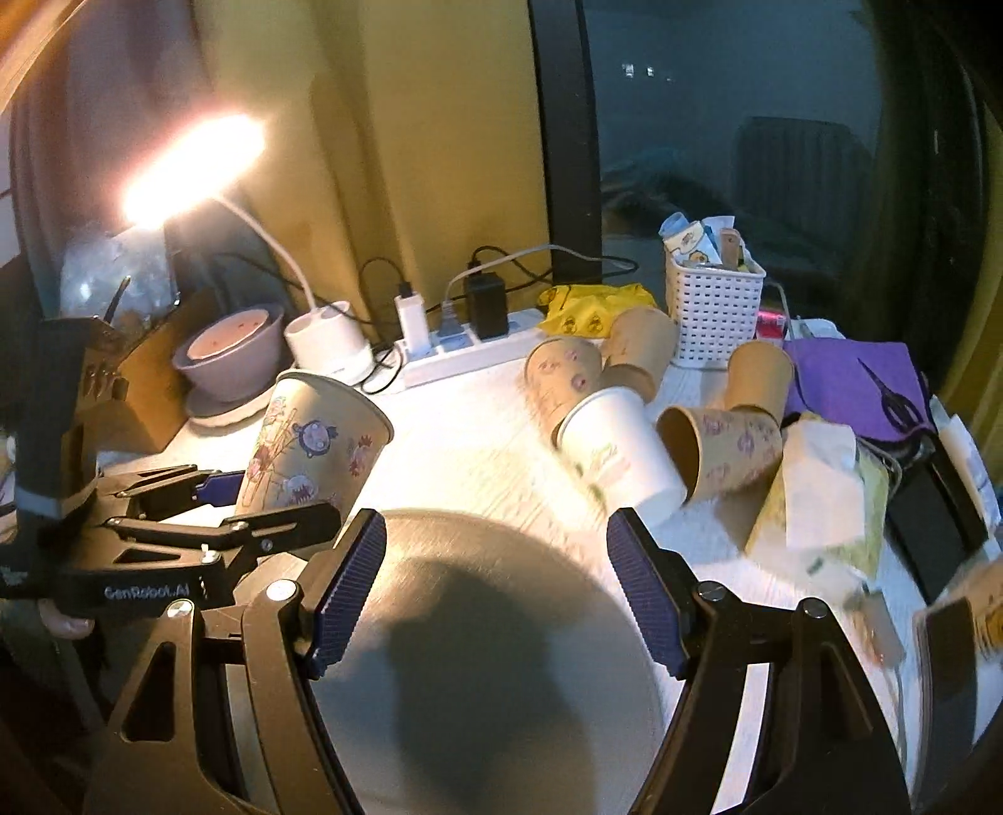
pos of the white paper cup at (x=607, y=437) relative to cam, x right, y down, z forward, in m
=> (0.072, 0.017, 0.242)
